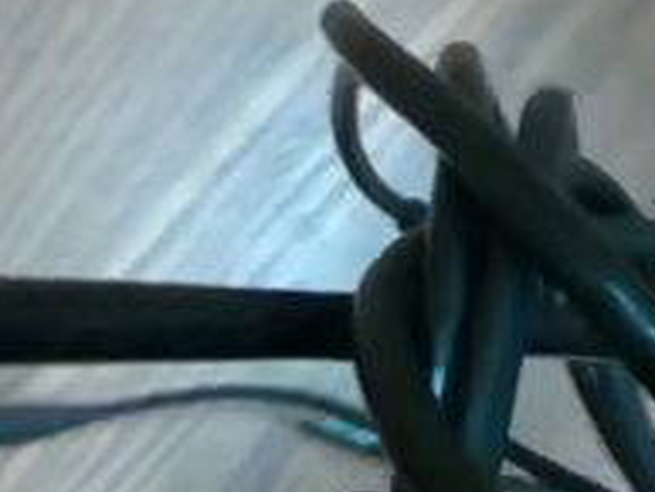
- How far apart, point to point, are the surface at (368,174) and the surface at (612,480) in centimetres? Leave out the unit.
= 12.1
- Please tell me the depth of the surface at (324,212) as seen from the camera. [centimetres] Leave out the unit.
= 35.1
- Give me the depth of the surface at (368,174). [centimetres] Leave out the unit.
= 35.2
- What is the depth value of the surface at (55,164) in centimetres? Leave out the unit.
= 35.6
- the depth at the surface at (612,480) in centimetres? Leave out the unit.
= 33.6
- how far away is the surface at (269,486) from the camera in this shot
[centimetres] Leave out the unit.
= 34.0
- Give me the depth of the surface at (296,11). [centimetres] Leave out the unit.
= 36.0
